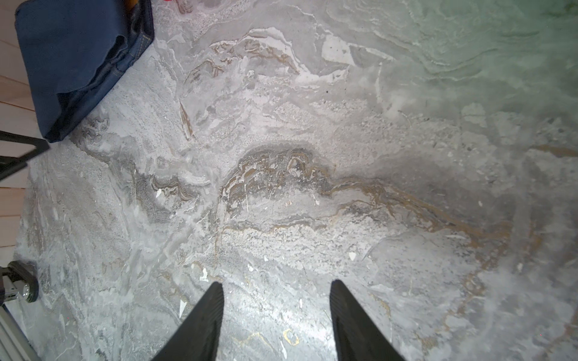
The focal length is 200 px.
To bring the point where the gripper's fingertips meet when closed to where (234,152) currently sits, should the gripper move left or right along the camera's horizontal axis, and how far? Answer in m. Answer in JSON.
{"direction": "left", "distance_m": 0.043}

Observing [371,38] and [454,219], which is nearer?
[454,219]

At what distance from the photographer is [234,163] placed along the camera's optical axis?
0.214 meters

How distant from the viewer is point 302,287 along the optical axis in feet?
0.562

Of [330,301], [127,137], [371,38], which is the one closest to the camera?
[330,301]

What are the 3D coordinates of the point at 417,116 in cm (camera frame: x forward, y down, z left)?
(14.6, -4.1, -10.3)

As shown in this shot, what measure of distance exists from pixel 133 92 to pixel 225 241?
268 mm

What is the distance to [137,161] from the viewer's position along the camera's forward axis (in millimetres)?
289

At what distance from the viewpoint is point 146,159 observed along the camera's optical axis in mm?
280

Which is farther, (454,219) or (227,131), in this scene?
(227,131)

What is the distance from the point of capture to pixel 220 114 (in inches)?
9.01

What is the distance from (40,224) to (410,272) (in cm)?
64.7

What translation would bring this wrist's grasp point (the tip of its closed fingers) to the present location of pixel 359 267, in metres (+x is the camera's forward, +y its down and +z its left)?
(0.059, 0.014, -0.065)

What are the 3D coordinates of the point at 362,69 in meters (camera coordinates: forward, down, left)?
(0.166, -0.083, -0.071)

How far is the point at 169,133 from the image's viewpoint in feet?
0.865

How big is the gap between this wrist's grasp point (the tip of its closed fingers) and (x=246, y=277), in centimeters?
11.2

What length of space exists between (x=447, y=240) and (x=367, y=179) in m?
0.061

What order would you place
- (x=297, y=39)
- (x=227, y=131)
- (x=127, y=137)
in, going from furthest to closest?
(x=127, y=137), (x=227, y=131), (x=297, y=39)

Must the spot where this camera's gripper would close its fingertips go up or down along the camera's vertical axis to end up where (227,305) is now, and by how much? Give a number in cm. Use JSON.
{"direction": "down", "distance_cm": 7.0}

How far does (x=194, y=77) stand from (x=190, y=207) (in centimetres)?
15.0

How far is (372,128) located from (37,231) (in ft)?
2.139

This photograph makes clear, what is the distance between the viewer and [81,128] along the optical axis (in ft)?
1.236

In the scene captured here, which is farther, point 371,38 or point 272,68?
point 272,68

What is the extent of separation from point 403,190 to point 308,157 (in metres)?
0.076

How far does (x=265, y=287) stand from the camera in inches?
7.32

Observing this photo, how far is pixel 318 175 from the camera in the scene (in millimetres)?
174

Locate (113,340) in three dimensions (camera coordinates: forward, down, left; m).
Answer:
(0.278, 0.211, 0.223)
